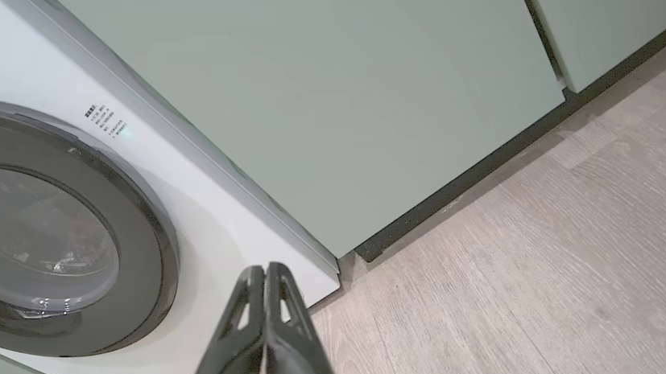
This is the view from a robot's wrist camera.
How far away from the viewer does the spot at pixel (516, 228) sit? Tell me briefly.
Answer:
65 centimeters.
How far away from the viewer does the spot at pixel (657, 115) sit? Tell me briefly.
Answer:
64 centimeters.
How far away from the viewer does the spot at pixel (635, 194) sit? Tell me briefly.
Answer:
58 centimeters.
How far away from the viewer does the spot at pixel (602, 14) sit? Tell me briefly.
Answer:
58 centimeters.
